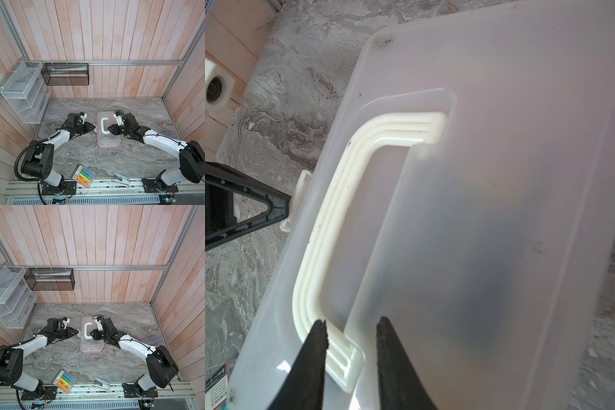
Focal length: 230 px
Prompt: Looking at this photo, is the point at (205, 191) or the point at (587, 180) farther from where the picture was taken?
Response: the point at (205, 191)

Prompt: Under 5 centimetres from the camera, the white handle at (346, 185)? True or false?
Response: false

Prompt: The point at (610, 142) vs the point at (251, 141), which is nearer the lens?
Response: the point at (610, 142)

